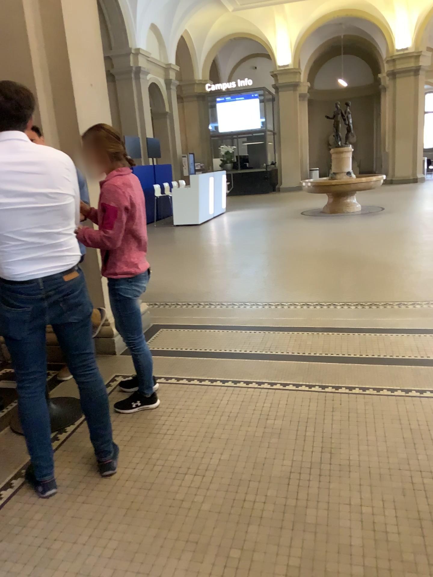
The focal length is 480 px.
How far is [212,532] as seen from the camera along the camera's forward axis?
1903 millimetres

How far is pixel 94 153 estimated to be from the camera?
8.07 ft

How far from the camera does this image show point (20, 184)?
1.90 m

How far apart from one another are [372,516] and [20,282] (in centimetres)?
173

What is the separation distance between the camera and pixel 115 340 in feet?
11.9

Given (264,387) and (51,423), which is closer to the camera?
(51,423)

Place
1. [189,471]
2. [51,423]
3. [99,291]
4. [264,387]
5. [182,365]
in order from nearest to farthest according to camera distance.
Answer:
[189,471] < [51,423] < [264,387] < [182,365] < [99,291]

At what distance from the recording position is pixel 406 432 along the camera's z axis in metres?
2.46

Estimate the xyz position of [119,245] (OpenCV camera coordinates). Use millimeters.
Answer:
(-519, -218, 2545)

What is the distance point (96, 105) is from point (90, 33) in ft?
1.64

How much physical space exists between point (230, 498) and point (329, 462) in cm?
52

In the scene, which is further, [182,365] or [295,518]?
[182,365]

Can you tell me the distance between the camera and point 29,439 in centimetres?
215

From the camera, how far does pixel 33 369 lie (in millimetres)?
2096

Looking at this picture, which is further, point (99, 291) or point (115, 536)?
point (99, 291)

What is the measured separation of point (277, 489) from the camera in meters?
2.12

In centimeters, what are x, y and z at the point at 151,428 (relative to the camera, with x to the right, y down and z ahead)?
(-37, 79, 268)

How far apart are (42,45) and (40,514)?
9.64 feet

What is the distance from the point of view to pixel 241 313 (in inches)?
177

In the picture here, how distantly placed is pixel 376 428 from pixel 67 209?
1882 mm

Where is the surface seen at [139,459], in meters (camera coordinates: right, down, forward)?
(-0.39, 0.87, 2.40)

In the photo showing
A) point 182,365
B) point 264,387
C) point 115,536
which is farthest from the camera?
point 182,365

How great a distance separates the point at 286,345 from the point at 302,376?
564mm
